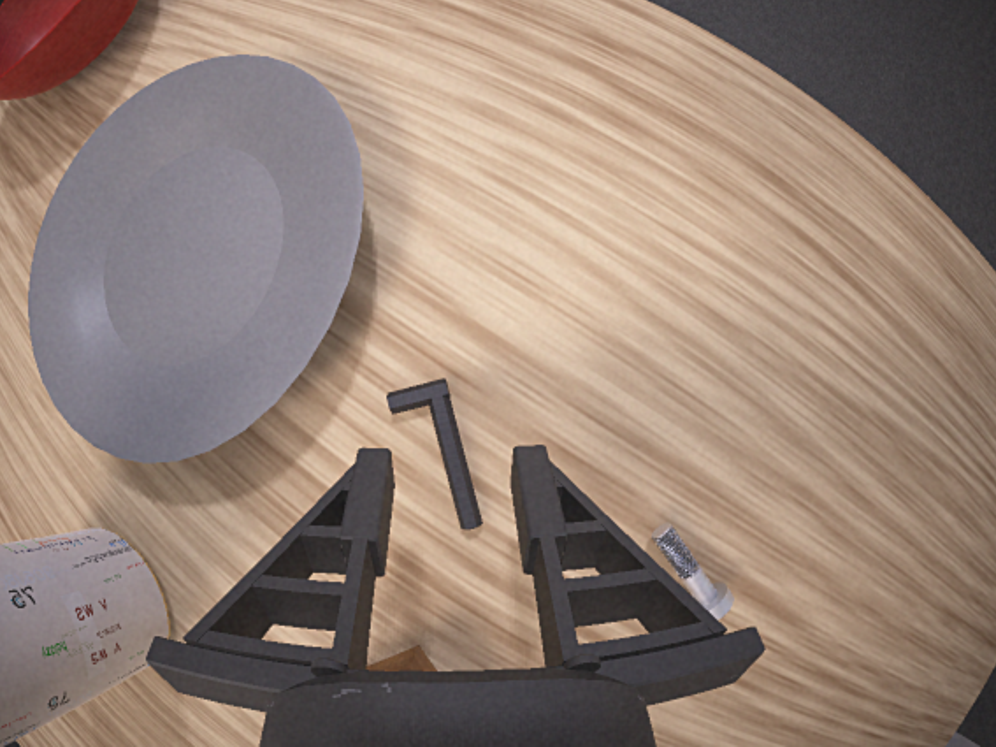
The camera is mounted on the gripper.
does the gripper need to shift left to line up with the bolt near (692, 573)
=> No
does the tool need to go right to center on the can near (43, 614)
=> No
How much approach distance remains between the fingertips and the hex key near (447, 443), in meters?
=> 0.029
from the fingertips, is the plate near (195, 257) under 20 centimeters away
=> Yes
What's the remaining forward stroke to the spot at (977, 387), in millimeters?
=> 13
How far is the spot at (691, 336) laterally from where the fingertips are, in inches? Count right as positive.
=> 3.3
